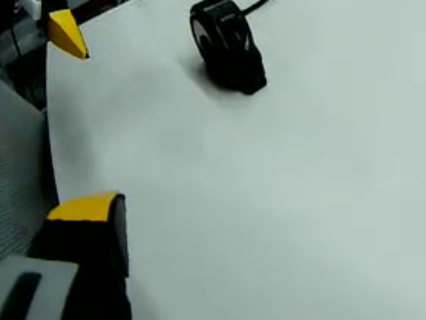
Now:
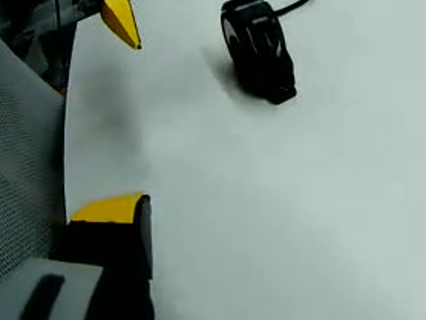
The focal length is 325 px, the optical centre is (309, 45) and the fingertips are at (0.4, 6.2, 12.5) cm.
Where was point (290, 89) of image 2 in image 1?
[261, 79]
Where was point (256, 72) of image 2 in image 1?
[227, 68]
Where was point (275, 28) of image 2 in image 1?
[242, 24]
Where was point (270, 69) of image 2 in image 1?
[240, 63]
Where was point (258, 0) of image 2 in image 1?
[224, 0]
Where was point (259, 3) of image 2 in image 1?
[226, 3]
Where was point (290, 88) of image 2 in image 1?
[261, 78]
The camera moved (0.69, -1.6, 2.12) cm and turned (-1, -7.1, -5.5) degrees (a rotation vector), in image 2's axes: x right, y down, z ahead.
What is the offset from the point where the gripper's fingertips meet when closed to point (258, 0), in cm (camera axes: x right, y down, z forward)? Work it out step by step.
Same point in image 1: (224, 0)
Lens distortion: too large to triangulate
Depth ≈ 31.2 cm
Right of the camera = (x - centre x) * depth / focal length = (258 - 309) * 31.2 / 325 = -4.9 cm
Down from the camera = (y - centre y) * depth / focal length = (0 - 45) * 31.2 / 325 = -4.3 cm
Offset = (right, down, depth) - fingertips = (-4.9, -4.3, 31.2) - (0.4, 6.2, 12.5) = (-5.3, -10.5, 18.7) cm
Is that point where the fingertips would close? no
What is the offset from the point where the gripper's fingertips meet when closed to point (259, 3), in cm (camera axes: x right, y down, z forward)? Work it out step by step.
Same point in image 1: (226, 3)
Lens distortion: too large to triangulate
Depth ≈ 30.9 cm
Right of the camera = (x - centre x) * depth / focal length = (259 - 309) * 30.9 / 325 = -4.8 cm
Down from the camera = (y - centre y) * depth / focal length = (3 - 45) * 30.9 / 325 = -4.0 cm
Offset = (right, down, depth) - fingertips = (-4.8, -4.0, 30.9) - (0.4, 6.2, 12.5) = (-5.2, -10.2, 18.4) cm
Is that point where the fingertips would close? no
